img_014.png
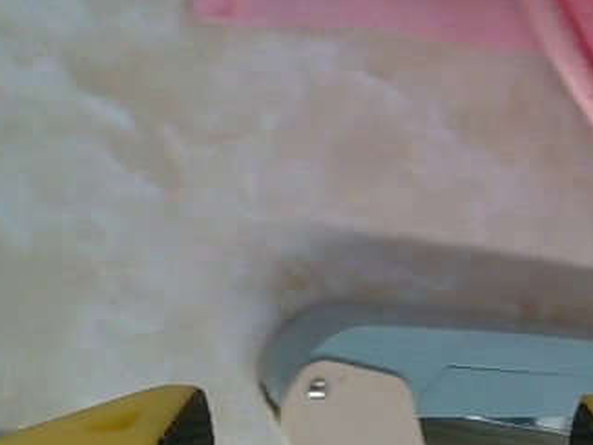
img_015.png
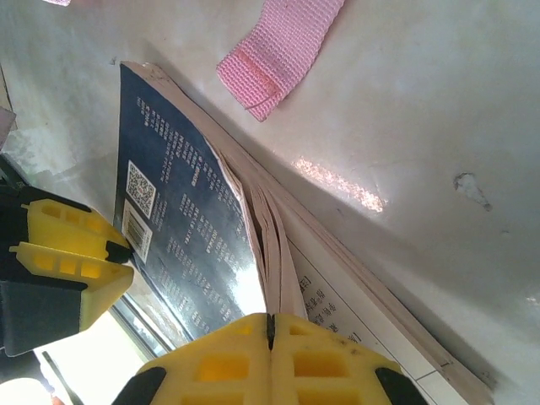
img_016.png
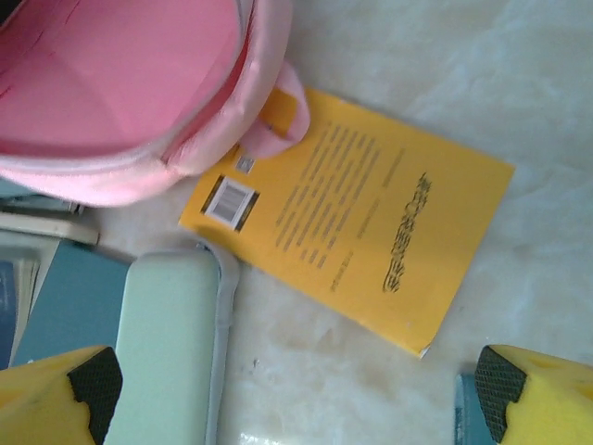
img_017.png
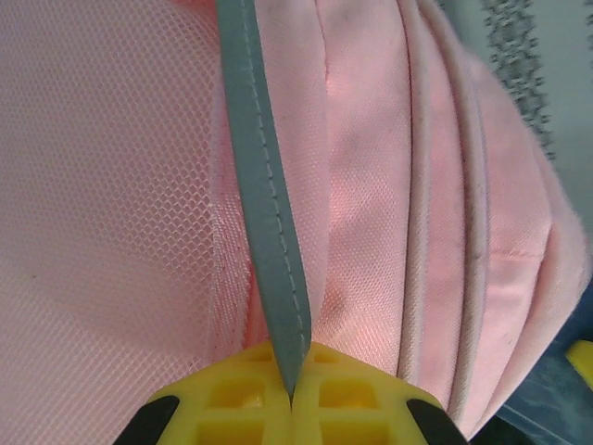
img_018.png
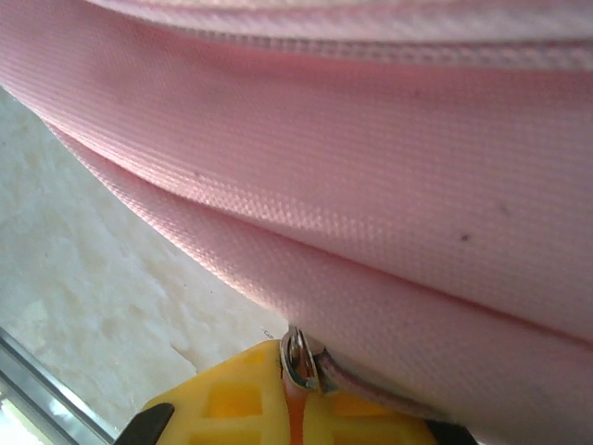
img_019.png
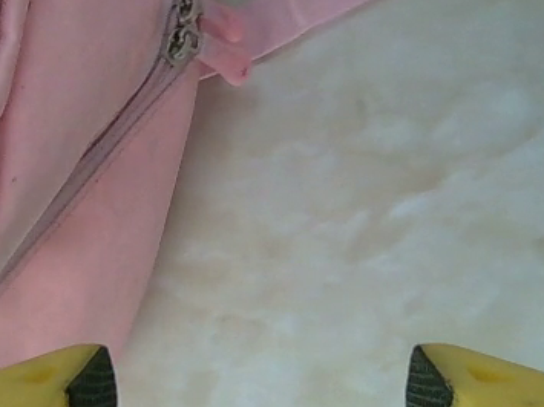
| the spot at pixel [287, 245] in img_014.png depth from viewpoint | 253 mm |
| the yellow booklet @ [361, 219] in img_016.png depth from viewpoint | 261 mm |
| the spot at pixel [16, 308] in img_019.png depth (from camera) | 189 mm |
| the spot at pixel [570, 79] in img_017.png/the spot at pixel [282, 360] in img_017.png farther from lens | the spot at pixel [570, 79] in img_017.png |
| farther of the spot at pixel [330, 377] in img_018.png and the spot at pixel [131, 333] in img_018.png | the spot at pixel [131, 333] in img_018.png |
